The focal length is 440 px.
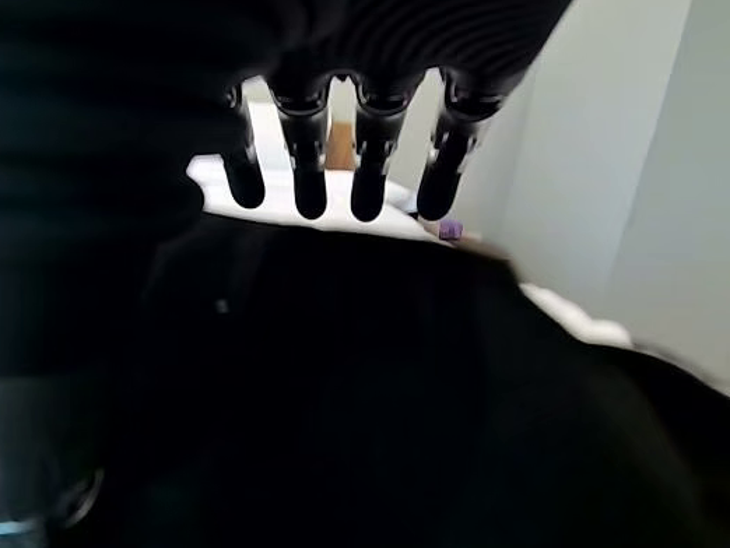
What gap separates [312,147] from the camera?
16.0cm

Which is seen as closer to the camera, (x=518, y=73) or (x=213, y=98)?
(x=213, y=98)

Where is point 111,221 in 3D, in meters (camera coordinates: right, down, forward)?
(-0.040, -0.008, 0.065)

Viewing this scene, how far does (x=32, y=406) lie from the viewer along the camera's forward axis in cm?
9.1

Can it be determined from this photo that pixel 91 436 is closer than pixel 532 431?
Yes

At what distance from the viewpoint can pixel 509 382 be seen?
173 millimetres

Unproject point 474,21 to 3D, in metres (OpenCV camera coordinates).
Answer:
(0.019, -0.044, 0.080)

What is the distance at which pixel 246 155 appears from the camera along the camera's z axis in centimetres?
16.4

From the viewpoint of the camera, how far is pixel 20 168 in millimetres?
55

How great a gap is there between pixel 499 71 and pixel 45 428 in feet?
0.423

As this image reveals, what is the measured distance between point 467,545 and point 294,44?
0.436ft

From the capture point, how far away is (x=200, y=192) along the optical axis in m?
0.077

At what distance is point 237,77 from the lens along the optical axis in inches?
2.52

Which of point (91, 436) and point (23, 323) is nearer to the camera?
point (23, 323)

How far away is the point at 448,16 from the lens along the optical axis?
78mm

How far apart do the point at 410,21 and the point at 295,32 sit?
24 millimetres

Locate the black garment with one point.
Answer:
(420,407)

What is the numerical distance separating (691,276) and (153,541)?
3.335 ft
